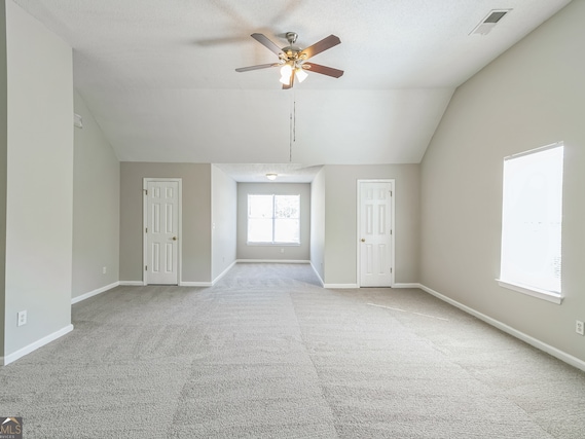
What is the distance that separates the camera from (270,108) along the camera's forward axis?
14.7 feet

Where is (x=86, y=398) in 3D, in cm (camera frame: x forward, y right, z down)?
(201, -146, 127)

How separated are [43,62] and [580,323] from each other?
18.2 ft

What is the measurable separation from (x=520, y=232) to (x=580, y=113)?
1325 millimetres

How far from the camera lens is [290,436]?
66.5 inches

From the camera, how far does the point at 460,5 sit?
8.33 ft

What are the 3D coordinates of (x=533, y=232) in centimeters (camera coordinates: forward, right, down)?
(318, 260, 14)

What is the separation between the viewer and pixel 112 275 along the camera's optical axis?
5266mm

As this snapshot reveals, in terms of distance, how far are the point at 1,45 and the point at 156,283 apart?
13.4ft

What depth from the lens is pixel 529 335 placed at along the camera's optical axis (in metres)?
3.03

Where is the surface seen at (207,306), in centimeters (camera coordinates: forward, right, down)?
(425, -127, 130)

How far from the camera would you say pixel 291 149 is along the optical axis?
5301 mm

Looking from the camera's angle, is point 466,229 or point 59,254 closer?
point 59,254

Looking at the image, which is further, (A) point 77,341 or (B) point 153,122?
(B) point 153,122

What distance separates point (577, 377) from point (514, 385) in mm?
578

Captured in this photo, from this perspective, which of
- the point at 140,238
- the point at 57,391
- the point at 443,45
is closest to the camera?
the point at 57,391

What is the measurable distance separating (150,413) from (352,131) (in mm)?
4568

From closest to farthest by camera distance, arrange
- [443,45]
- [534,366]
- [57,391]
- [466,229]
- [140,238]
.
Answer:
[57,391]
[534,366]
[443,45]
[466,229]
[140,238]

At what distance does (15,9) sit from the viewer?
251cm

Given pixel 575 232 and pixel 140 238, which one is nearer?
pixel 575 232

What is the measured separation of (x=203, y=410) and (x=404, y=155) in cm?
510

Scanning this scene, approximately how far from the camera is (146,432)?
1.69 m

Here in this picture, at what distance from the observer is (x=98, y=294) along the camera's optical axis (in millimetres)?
4791
